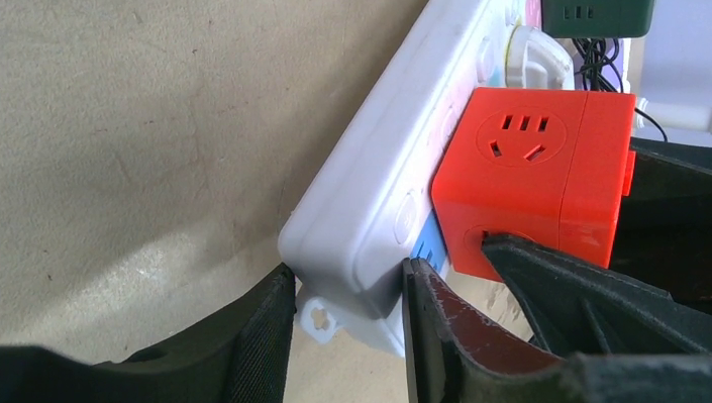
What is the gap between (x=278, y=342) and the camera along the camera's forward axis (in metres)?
0.12

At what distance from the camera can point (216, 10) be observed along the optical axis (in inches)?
6.30

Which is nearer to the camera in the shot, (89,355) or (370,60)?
(89,355)

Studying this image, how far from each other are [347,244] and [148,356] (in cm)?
5.9

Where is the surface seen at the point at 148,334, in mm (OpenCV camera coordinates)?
(-77, 50, 166)

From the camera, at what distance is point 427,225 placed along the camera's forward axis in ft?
0.51

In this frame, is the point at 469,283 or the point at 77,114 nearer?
the point at 77,114

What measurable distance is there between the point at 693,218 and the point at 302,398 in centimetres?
20.8

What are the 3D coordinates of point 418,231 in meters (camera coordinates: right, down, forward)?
(0.022, 0.010, 0.149)

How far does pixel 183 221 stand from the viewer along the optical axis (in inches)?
6.58

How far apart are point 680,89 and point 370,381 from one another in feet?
2.16

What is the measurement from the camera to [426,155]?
14.6 cm

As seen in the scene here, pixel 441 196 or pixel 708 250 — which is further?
pixel 708 250

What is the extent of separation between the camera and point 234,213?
0.596 ft

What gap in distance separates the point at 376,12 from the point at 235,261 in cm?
13.7

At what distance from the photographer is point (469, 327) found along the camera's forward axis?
0.09m

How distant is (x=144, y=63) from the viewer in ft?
0.48
